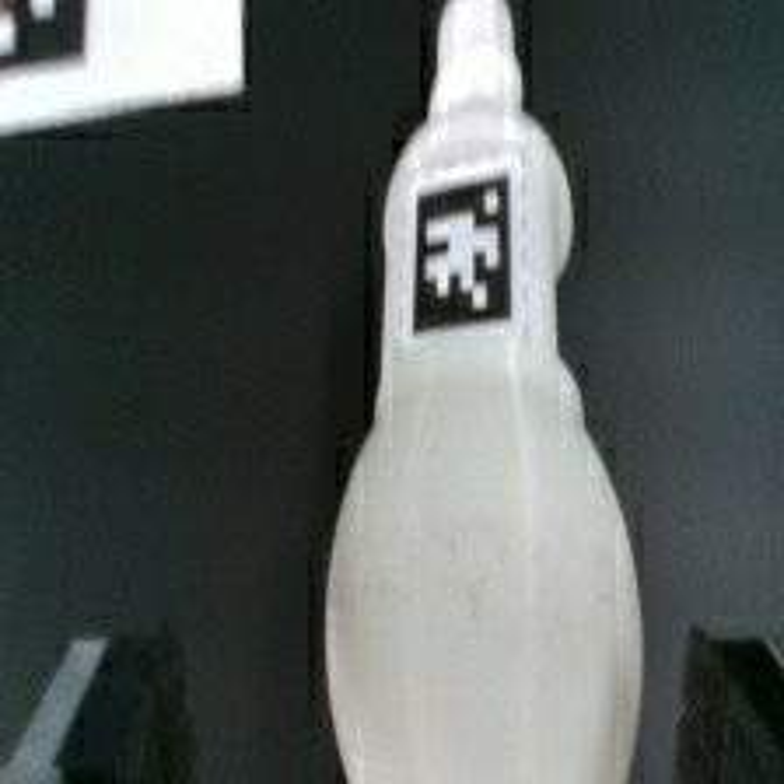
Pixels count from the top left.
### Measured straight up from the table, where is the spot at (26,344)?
It's 0.0 cm up.

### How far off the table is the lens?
It's 14.4 cm up.

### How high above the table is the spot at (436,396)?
Its height is 5.1 cm.

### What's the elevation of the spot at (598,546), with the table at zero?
It's 5.6 cm up.

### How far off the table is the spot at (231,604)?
Its height is 0.0 cm.

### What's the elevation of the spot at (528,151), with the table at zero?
It's 4.4 cm up.

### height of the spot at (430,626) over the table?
It's 5.7 cm up.

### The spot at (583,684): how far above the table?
It's 5.7 cm up.

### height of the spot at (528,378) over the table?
It's 5.1 cm up.

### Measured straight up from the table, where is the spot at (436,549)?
It's 5.8 cm up.

